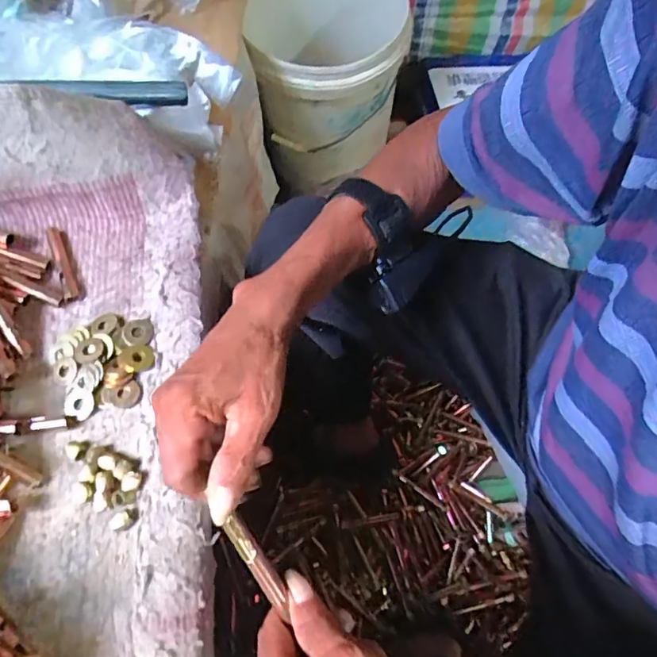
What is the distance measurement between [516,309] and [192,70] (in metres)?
0.471

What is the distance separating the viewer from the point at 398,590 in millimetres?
730

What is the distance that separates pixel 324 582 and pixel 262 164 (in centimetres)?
72.1

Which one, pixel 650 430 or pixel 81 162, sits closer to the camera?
pixel 650 430

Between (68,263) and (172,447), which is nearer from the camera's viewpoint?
(172,447)

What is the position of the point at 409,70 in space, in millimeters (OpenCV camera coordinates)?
(200, -640, 1222)

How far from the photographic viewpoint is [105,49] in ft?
1.796

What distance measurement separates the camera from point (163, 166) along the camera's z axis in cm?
48.0

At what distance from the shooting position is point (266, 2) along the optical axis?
35.70 inches

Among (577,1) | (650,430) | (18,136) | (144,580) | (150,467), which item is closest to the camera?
(650,430)

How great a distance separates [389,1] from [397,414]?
893mm

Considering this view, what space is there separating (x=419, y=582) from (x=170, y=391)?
0.587 m

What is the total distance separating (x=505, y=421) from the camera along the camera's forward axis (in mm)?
494

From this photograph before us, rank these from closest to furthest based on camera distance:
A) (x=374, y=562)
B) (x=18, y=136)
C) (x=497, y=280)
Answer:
(x=18, y=136) < (x=497, y=280) < (x=374, y=562)

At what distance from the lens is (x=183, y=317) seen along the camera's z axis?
0.433 metres

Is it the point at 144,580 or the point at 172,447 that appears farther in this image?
the point at 144,580

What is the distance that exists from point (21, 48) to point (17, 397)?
1.252ft

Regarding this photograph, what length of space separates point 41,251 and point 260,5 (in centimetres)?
67.8

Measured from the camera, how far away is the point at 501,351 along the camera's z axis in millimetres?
504

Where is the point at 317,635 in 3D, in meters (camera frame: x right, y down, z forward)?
(-0.006, 0.168, 0.270)

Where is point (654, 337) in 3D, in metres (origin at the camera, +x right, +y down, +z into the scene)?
(0.180, 0.005, 0.273)

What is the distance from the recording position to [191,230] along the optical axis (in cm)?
48.3

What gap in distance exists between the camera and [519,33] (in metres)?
1.209
